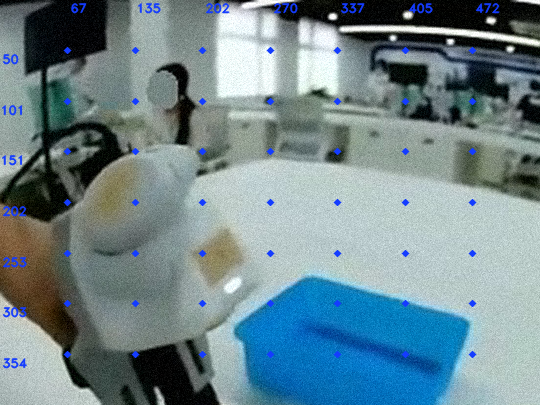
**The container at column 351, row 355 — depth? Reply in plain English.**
It's roughly 13.8 inches from the lens.

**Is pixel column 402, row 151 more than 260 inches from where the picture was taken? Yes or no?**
No.

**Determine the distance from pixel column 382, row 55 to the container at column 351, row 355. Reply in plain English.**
They're about 227.6 inches apart.

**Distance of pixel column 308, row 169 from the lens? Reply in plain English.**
Looks like 46.8 inches.

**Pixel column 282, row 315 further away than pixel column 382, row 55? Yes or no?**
No.

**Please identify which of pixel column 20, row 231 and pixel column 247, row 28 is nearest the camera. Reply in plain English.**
Pixel column 20, row 231, by the look of it.

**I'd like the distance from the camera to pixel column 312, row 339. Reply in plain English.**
Maybe 14.9 inches.

